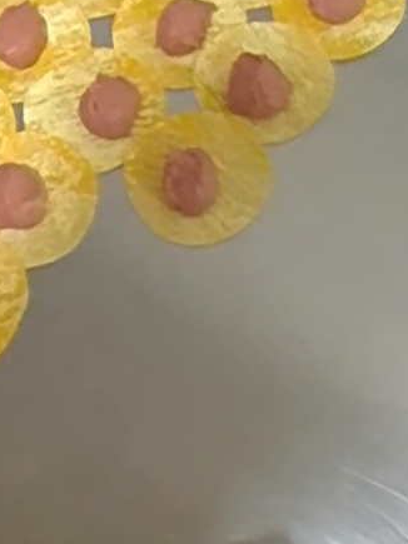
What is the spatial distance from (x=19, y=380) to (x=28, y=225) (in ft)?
0.294

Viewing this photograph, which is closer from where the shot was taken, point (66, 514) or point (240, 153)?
point (66, 514)

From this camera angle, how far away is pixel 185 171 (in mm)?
499

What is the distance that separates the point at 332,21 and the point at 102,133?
0.161 m

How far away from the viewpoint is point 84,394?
0.489 metres

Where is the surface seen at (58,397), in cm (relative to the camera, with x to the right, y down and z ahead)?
(-8.0, 6.9, 49.0)

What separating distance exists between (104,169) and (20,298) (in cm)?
9.1

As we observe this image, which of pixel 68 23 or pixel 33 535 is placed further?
pixel 68 23

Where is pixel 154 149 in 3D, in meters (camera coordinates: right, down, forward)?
(-0.029, -0.073, 0.529)

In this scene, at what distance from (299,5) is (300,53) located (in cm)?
4.4

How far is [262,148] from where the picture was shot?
20.61 inches

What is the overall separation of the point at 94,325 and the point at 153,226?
0.066 metres

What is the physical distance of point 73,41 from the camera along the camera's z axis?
0.559 metres

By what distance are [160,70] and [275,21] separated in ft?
0.261

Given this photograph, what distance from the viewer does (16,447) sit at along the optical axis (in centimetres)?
48.3

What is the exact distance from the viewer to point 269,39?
1.799 feet

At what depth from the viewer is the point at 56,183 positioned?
526mm

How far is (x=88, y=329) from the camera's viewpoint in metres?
0.500

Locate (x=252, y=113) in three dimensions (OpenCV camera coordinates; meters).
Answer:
(0.029, -0.096, 0.529)

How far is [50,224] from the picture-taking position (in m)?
0.518
